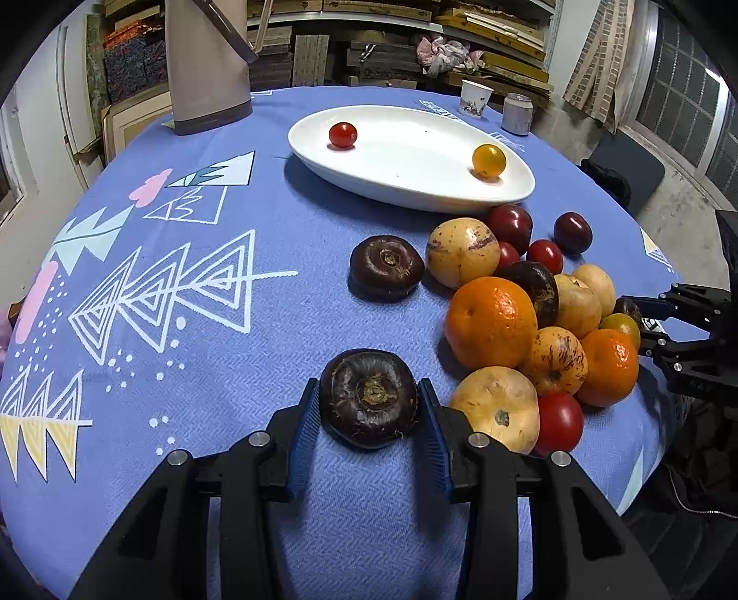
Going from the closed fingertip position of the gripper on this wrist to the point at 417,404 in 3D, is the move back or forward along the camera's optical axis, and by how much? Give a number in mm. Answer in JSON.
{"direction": "back", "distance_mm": 18}

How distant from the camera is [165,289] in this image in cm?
15.3

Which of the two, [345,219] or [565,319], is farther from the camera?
[345,219]

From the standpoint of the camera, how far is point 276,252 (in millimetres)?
179

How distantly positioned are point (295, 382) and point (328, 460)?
0.132ft

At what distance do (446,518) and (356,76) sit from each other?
1606mm

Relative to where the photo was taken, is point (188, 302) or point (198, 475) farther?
point (188, 302)

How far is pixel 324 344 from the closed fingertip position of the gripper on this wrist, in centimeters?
3.3

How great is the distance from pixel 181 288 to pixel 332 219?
0.120 metres

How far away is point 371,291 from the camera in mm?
156

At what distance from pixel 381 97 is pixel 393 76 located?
3.075 ft

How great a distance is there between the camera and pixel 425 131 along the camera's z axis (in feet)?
1.080

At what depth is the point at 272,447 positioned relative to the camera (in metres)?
0.074

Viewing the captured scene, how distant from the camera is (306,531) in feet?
0.293

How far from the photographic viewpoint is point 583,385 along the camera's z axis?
0.118m

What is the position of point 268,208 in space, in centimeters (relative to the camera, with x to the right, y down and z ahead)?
(-8.3, -8.6, 20.9)

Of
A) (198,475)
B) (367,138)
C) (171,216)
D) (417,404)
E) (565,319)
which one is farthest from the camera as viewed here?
(367,138)

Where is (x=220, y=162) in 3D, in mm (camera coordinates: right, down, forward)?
(-176, -179, 264)

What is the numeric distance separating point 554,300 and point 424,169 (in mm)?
196

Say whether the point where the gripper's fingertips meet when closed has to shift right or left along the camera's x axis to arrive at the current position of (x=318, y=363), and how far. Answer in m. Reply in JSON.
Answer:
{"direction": "left", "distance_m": 0.025}

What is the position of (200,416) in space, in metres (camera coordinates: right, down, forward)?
(-0.082, 0.049, 0.113)

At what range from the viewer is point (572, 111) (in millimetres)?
1039

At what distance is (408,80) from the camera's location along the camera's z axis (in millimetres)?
1103

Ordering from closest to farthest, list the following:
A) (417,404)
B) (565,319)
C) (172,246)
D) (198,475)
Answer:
1. (198,475)
2. (417,404)
3. (565,319)
4. (172,246)

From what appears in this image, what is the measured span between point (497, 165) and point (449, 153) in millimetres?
78

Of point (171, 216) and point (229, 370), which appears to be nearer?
point (229, 370)

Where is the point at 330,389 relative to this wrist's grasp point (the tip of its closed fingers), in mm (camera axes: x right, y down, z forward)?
(-15, -5, -22)
